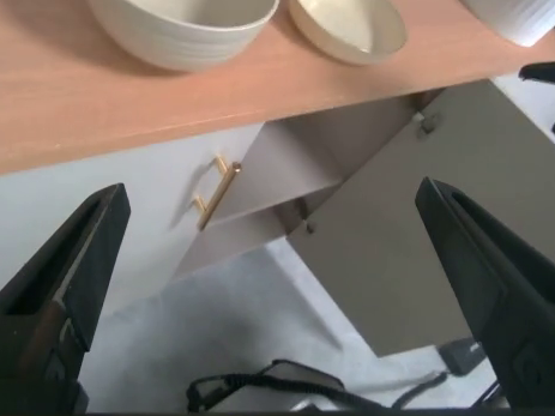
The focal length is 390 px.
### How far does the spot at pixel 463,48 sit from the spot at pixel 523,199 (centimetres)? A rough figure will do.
24 centimeters

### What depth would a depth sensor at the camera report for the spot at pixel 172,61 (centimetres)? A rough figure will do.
26 centimeters

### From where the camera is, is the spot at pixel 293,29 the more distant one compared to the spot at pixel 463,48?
Nope

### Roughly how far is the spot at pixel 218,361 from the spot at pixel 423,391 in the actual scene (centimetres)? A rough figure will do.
65 centimeters

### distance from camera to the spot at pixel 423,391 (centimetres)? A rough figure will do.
119 centimeters

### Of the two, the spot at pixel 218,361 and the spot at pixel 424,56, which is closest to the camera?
The spot at pixel 424,56

